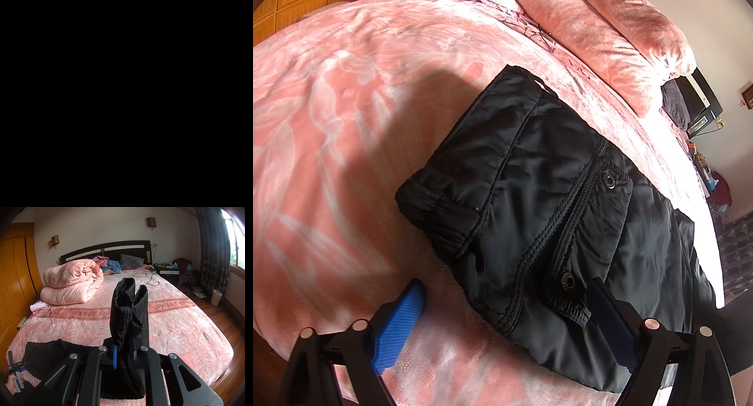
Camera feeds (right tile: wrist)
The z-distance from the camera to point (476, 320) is 4.1 in.
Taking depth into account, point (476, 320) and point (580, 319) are 2.2 in apart.
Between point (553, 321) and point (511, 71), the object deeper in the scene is point (511, 71).
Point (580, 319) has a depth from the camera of 3.9 in.
